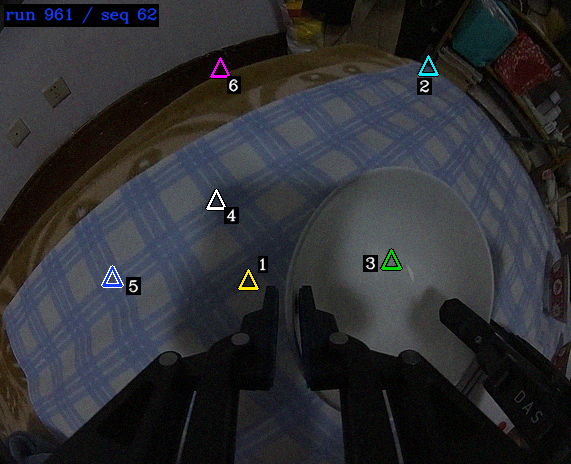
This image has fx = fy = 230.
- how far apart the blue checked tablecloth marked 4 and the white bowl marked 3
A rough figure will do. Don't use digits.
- One hundred thirty-five millimetres.
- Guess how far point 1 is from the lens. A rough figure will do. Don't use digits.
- One hundred forty-eight millimetres.
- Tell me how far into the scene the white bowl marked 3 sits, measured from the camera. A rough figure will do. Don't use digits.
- One hundred fifty-four millimetres.
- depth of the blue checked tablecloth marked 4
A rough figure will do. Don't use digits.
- One hundred seventy millimetres.
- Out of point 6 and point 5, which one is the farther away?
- Point 6.
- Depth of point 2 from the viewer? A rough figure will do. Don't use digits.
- Six hundred thirty-six millimetres.
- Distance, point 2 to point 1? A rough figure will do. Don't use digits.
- One thousand forty-eight millimetres.
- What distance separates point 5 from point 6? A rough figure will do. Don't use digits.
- Nine hundred ninety-one millimetres.
